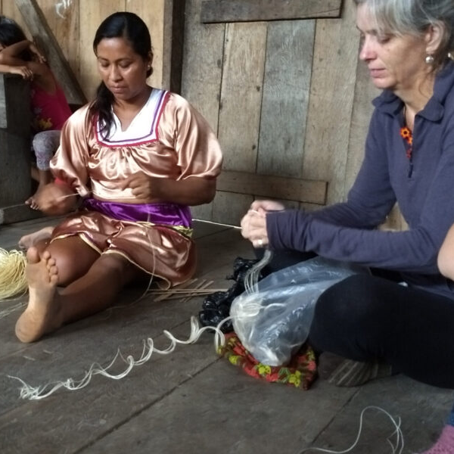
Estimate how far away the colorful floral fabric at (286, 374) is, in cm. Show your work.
Endpoints: (220, 353), (317, 369)
True size ≈ 23.2 cm
Size in the image = √((317 - 220)² + (369 - 353)²) = 98 px
Focal length ≈ 700 px
Distance from the camera = focal length × true size / size in the image = 700 × 23.2 / 98 = 165.7 cm
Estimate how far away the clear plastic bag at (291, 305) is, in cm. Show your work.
Endpoints: (331, 259), (253, 358)
True size ≈ 30.8 cm
Size in the image = √((331 - 253)² + (358 - 259)²) = 126 px
Distance from the camera = focal length × true size / size in the image = 700 × 30.8 / 126 = 171.1 cm
